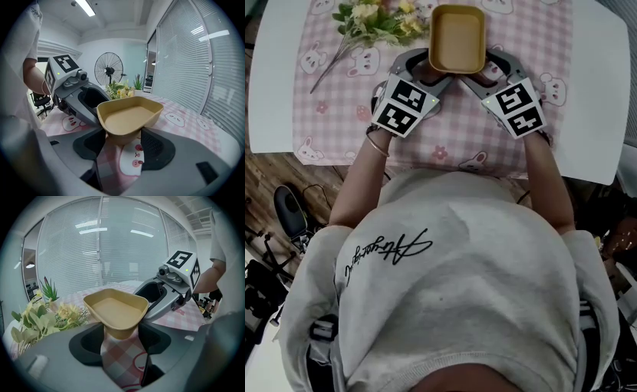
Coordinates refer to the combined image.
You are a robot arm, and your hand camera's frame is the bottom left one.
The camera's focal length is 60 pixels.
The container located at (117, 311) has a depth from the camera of 15.6 cm.
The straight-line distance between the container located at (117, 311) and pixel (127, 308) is 3.0 cm.
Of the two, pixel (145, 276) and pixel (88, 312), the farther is pixel (145, 276).
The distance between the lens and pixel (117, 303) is 18.3 cm.
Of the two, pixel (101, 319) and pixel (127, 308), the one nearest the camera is pixel (101, 319).
